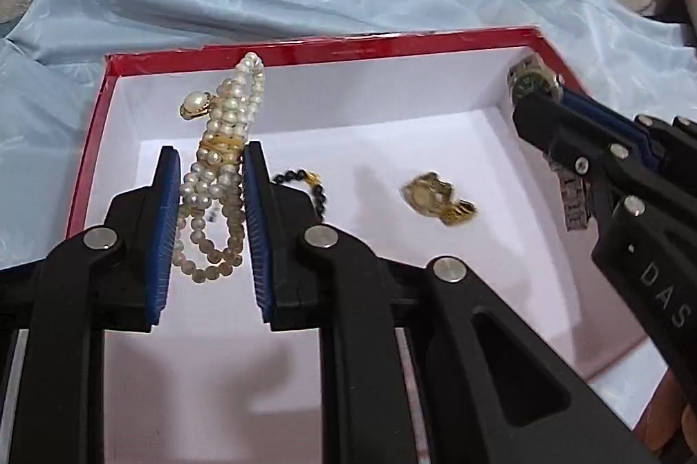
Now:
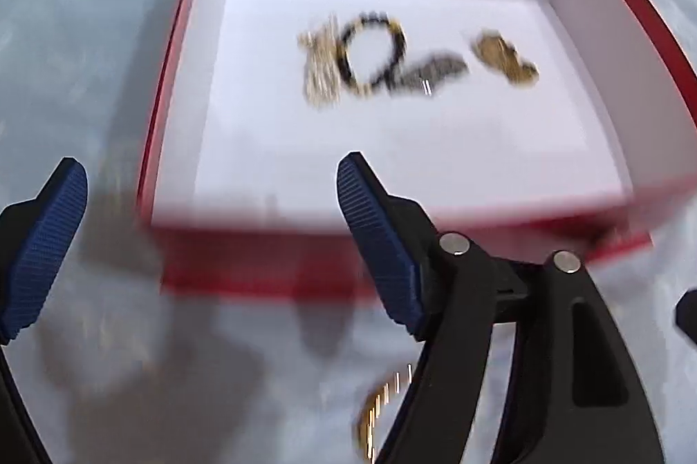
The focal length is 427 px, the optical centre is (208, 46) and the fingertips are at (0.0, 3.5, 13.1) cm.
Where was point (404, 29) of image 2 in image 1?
[322, 182]
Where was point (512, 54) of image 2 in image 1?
[446, 195]
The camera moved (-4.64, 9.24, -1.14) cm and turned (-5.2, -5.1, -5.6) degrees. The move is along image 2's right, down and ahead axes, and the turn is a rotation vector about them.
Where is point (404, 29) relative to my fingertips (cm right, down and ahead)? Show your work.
Match in image 1: (322, 182)
Lens distortion: too large to triangulate
Estimated depth ≈ 29.8 cm
Right of the camera ≈ 14.7 cm
Down from the camera ≈ -1.3 cm
Offset = (right, down, depth) - fingertips = (14.7, -1.3, 29.8) - (0.0, 3.5, 13.1) = (14.7, -4.8, 16.7) cm
Between the fingers? no
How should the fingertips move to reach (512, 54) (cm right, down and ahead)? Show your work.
Match in image 1: (446, 195)
Lens distortion: too large to triangulate
Estimated depth ≈ 26.0 cm
Right of the camera ≈ 22.6 cm
Down from the camera ≈ 0.7 cm
Offset = (right, down, depth) - fingertips = (22.6, 0.7, 26.0) - (0.0, 3.5, 13.1) = (22.6, -2.8, 12.9) cm
Between the fingers? no
